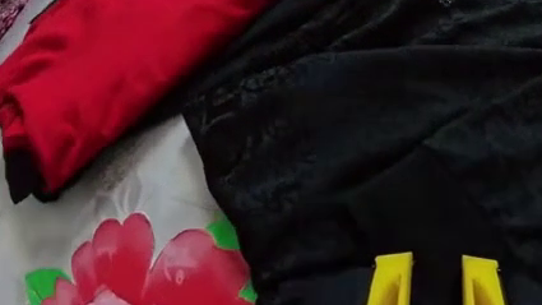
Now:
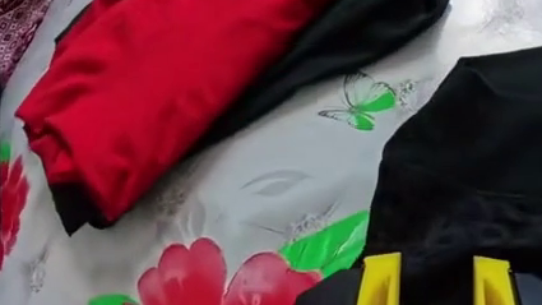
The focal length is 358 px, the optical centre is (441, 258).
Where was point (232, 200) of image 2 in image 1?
[167, 177]
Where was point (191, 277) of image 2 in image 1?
[121, 252]
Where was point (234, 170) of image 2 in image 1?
[173, 148]
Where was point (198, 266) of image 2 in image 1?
[128, 241]
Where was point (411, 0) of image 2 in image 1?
out of view
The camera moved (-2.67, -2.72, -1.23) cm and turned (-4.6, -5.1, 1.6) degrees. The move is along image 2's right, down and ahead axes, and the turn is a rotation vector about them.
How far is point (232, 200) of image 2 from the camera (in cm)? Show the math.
Match in image 1: (167, 177)
Lens distortion: too large to triangulate
Depth: about 22.8 cm
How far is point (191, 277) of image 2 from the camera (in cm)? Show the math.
Match in image 1: (121, 252)
Lens distortion: too large to triangulate
Depth: about 21.9 cm
